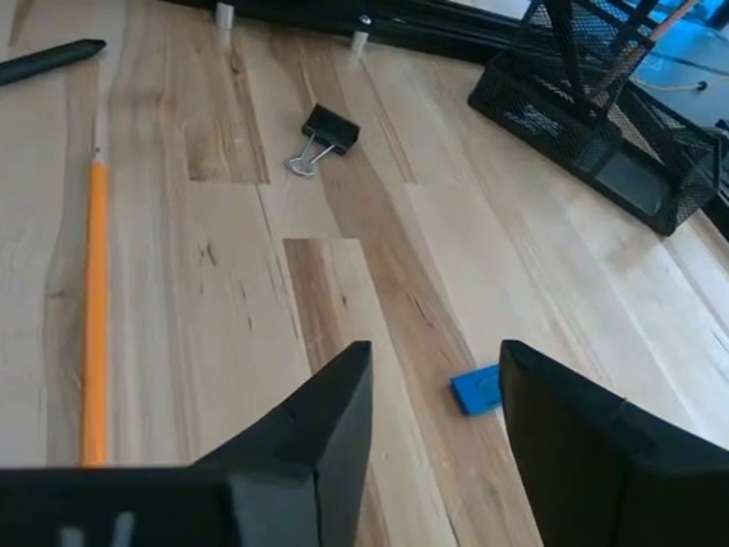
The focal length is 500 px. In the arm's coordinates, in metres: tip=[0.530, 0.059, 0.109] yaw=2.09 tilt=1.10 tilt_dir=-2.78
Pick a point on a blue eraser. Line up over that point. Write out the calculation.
Blue eraser: pixel (476, 389)
Where the gripper would land: (335, 505)
Error right in the image ≈ 0.063 m
Error up in the image ≈ 0.058 m
Image right, in the arm's axes = (cos(yaw), sin(yaw)) = (cos(2.09), sin(2.09)) = (-0.496, 0.868)
Image up, in the arm's axes = (-sin(yaw), cos(yaw)) = (-0.868, -0.496)
Move = error right × image right + error up × image up = 0.063 × (-0.496, 0.868) + 0.058 × (-0.868, -0.496) = (-0.082, 0.026) m
New position = tip + move = (0.530, 0.059) + (-0.082, 0.026) = (0.448, 0.085) m
Length of the move = √((-0.082)² + 0.026²) = 0.086 m
Lined up before the move (within 0.02 m)? 0.086 ≥ 0.02, so no
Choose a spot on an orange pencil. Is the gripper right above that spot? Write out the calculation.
Orange pencil: pixel (94, 304)
Where the gripper would land: (335, 505)
Error right in the image ≈ -0.109 m
Error up in the image ≈ 0.063 m
Image right, in the arm's axes = (cos(yaw), sin(yaw)) = (cos(2.09), sin(2.09)) = (-0.496, 0.868)
Image up, in the arm's axes = (-sin(yaw), cos(yaw)) = (-0.868, -0.496)
Move = error right × image right + error up × image up = -0.109 × (-0.496, 0.868) + 0.063 × (-0.868, -0.496) = (-0.001, -0.126) m
New position = tip + move = (0.530, 0.059) + (-0.001, -0.126) = (0.529, -0.067) m
Length of the move = √((-0.001)² + (-0.126)²) = 0.126 m
Lined up (within 0.02 m)? 0.126 ≥ 0.02, so no
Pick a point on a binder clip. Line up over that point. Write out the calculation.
Binder clip: pixel (327, 135)
Where the gripper would land: (335, 505)
Error right in the image ≈ -0.029 m
Error up in the image ≈ 0.212 m
Image right, in the arm's axes = (cos(yaw), sin(yaw)) = (cos(2.09), sin(2.09)) = (-0.496, 0.868)
Image up, in the arm's axes = (-sin(yaw), cos(yaw)) = (-0.868, -0.496)
Move = error right × image right + error up × image up = -0.029 × (-0.496, 0.868) + 0.212 × (-0.868, -0.496) = (-0.170, -0.130) m
New position = tip + move = (0.530, 0.059) + (-0.170, -0.130) = (0.360, -0.071) m
Length of the move = √((-0.170)² + (-0.130)²) = 0.214 m
Lined up before the move (within 0.02 m)? 0.214 ≥ 0.02, so no
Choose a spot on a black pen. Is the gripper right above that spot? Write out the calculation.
Black pen: pixel (0, 75)
Where the gripper would land: (335, 505)
Error right in the image ≈ -0.196 m
Error up in the image ≈ 0.180 m
Image right, in the arm's axes = (cos(yaw), sin(yaw)) = (cos(2.09), sin(2.09)) = (-0.496, 0.868)
Image up, in the arm's axes = (-sin(yaw), cos(yaw)) = (-0.868, -0.496)
Move = error right × image right + error up × image up = -0.196 × (-0.496, 0.868) + 0.180 × (-0.868, -0.496) = (-0.059, -0.259) m
New position = tip + move = (0.530, 0.059) + (-0.059, -0.259) = (0.471, -0.200) m
Length of the move = √((-0.059)² + (-0.259)²) = 0.266 m
Lined up (within 0.02 m)? 0.266 ≥ 0.02, so no
